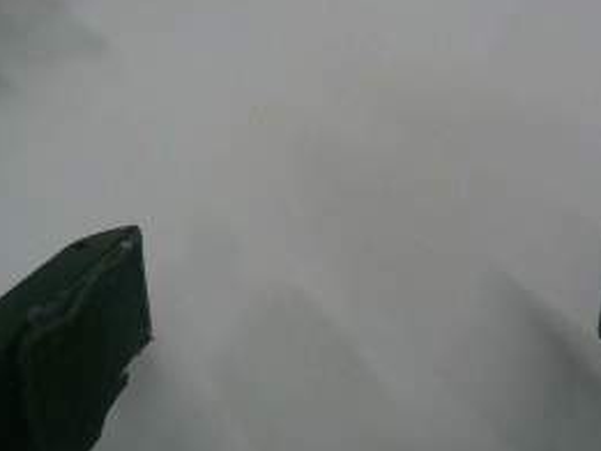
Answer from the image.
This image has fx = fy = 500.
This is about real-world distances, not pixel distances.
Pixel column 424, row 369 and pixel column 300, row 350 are 2.9 cm apart.
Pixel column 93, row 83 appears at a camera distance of 17.3 cm.
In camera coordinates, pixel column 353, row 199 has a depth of 13.7 cm.
